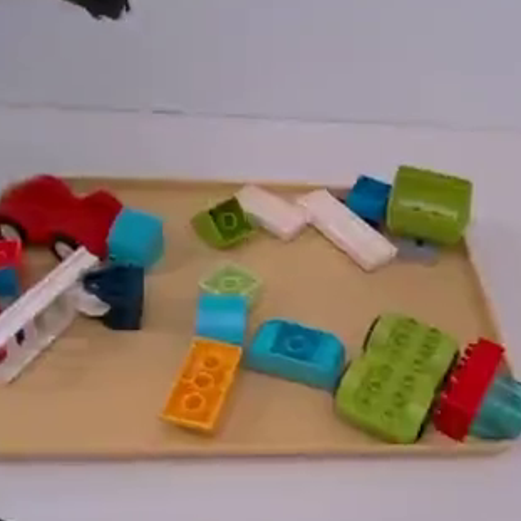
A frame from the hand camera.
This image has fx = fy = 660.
Vertical direction in the photo, the wooden tray located at (86, 402) to the red car located at (37, 211): up.
In this photo, the way the wooden tray located at (86, 402) must go, left or right, to reach the green block located at (429, 206) is right.
To reach the red car located at (37, 211), the green block located at (429, 206) would have to move horizontally in the image, toward the left.
Considering only the image's vertical axis, the way the green block located at (429, 206) lies from the wooden tray located at (86, 402) is up.
